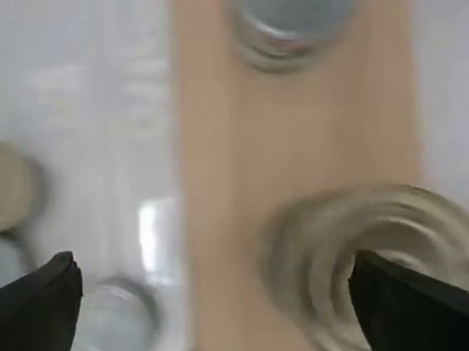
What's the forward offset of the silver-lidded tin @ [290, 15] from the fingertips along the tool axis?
About 0.203 metres
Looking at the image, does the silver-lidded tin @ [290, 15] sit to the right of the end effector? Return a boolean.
True
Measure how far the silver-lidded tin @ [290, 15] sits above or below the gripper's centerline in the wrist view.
0.086 metres up
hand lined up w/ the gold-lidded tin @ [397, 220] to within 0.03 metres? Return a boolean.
False
